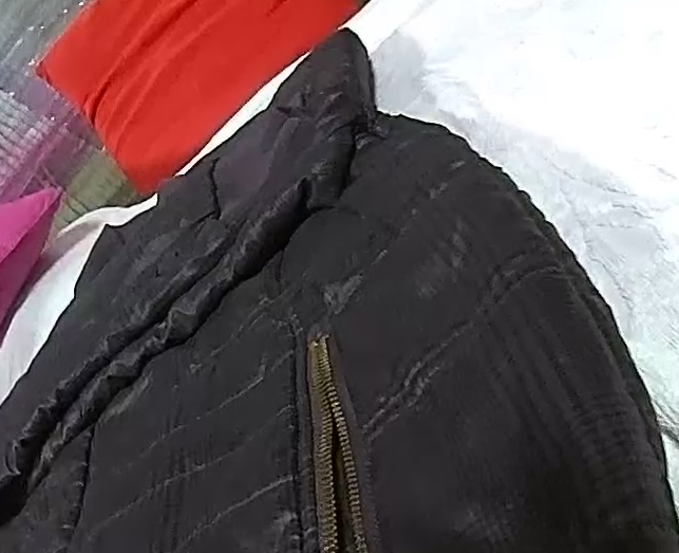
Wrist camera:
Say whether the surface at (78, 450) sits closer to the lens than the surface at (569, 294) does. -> No.
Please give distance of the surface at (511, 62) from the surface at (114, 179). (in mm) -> 876
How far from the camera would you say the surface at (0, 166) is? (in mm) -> 1022
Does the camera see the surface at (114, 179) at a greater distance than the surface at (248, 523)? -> Yes.
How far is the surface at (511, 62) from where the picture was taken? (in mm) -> 345
